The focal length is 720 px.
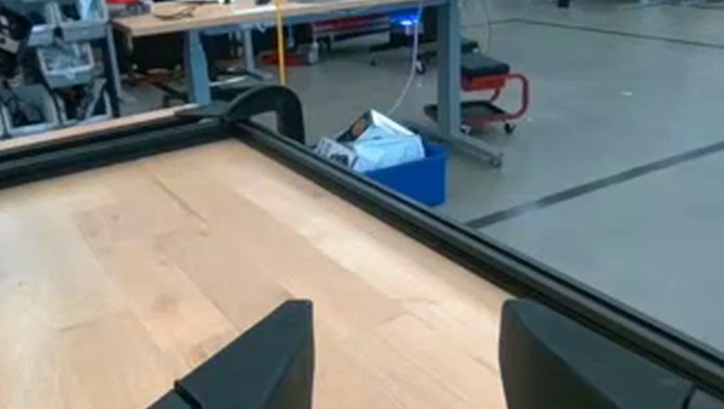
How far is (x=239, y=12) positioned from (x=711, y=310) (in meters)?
1.736

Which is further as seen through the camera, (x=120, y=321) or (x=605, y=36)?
(x=605, y=36)

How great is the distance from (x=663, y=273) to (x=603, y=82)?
2.323 m

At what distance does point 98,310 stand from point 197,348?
0.294ft

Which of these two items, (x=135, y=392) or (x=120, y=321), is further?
(x=120, y=321)

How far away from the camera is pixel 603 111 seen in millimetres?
3745

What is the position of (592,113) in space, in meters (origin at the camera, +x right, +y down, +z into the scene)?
(1.176, -0.463, 3.718)

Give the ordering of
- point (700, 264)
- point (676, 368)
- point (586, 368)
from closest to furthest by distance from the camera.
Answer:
point (586, 368)
point (676, 368)
point (700, 264)

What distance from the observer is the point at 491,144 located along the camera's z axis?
11.006 ft

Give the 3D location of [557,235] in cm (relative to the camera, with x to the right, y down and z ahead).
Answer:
(65.4, 10.5, 244.0)

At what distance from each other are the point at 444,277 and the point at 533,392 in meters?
0.393

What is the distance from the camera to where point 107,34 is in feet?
7.362

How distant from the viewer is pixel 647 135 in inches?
132.76

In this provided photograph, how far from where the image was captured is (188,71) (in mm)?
2640

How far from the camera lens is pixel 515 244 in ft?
7.880

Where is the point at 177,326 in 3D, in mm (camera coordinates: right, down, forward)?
(-115, 75, 439)

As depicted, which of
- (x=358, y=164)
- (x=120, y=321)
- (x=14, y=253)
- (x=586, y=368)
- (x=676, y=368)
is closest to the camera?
(x=586, y=368)

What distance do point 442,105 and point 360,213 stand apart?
2.794 m

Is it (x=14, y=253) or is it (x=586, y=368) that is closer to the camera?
(x=586, y=368)

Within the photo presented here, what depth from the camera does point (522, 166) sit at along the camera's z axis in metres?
3.060

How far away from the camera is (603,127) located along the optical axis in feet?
11.523

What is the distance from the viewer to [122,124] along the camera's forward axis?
33.99 inches

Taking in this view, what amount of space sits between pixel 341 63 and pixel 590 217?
2705 mm
